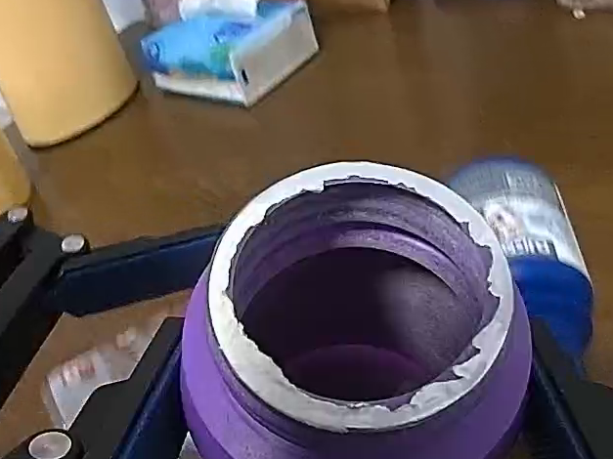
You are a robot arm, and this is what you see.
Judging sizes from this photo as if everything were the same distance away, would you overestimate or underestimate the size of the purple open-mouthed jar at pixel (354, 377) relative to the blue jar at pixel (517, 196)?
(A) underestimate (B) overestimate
B

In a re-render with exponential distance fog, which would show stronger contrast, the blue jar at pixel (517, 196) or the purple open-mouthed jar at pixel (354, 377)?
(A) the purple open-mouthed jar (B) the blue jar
A

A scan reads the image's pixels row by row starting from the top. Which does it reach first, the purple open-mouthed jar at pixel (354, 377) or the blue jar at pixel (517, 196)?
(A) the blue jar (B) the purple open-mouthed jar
A

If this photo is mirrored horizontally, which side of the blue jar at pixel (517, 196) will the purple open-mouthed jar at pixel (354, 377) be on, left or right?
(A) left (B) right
B

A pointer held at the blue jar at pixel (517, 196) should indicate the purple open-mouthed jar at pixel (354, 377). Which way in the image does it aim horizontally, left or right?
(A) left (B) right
A

